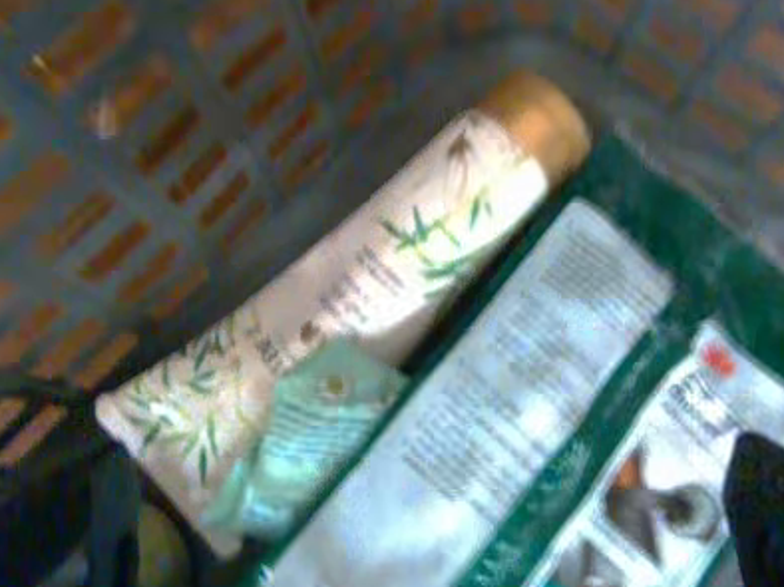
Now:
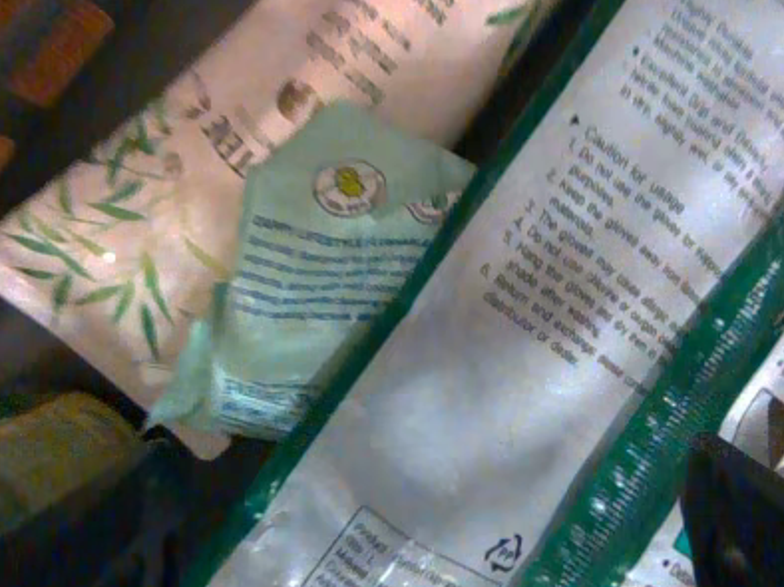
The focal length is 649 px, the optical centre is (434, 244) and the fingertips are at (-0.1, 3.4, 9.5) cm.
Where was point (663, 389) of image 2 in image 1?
[509, 523]
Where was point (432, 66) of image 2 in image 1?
[390, 320]
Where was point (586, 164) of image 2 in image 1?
[466, 385]
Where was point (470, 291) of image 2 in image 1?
[394, 454]
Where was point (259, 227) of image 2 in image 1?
[283, 407]
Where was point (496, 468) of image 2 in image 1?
[405, 563]
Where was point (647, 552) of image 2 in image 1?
out of view
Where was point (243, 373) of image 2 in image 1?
[263, 492]
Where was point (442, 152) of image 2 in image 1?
[391, 369]
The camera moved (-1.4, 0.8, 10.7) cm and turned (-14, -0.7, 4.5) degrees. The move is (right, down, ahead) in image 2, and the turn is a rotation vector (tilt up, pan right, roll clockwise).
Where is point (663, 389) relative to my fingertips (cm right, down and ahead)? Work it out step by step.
Same point in image 1: (509, 523)
Lens distortion: small
Corrected for the turn = (509, 523) rotated by (14, 0.7, -4.5) degrees = (526, 344)
Shift in x = 526 − 663 = -137 px
Pixels from centre = 526 − 434 = 92 px
Depth = (focal length × move right − pixels from centre × move ahead) / shift = (649 × (-1.4) − 92 × 10.7) / (-137) = (-908.6 − 984.4) / (-137) = -1893 / (-137) = 13.8 cm
Right of the camera = (x − centre x) × depth / focal length = (663 − 434) × 13.8 / 649 = 4.9 cm
Down from the camera = (y − centre y) × depth / focal length = (389 − 244) × 13.8 / 649 = 3.1 cm
From the fingertips = (right, down, depth) − fingertips = (4.9, 3.1, 13.8) − (-0.1, 3.4, 9.5) = (5.0, -0.3, 4.3) cm
Between the fingers? no
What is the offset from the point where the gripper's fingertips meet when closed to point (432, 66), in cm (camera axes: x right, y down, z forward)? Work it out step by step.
Same point in image 1: (390, 320)
Lens distortion: small
Corrected for the turn = (390, 320) rotated by (14, 0.7, -4.5) degrees = (398, 164)
Shift in y = 164 − 66 = 98 px
Pixels from centre = 164 − 244 = -80 px
Depth = (focal length × move down − pixels from centre × move ahead) / shift = (649 × 0.8 − (-80) × 10.7) / 98 = (519.2 − (-856)) / 98 = 1375.2 / 98 = 14.0 cm
Right of the camera = (x − centre x) × depth / focal length = (432 − 434) × 14.0 / 649 = 0.0 cm
Down from the camera = (y − centre y) × depth / focal length = (66 − 244) × 14.0 / 649 = -3.8 cm
From the fingertips = (right, down, depth) − fingertips = (0.0, -3.8, 14.0) − (-0.1, 3.4, 9.5) = (0.1, -7.2, 4.5) cm
Between the fingers? no
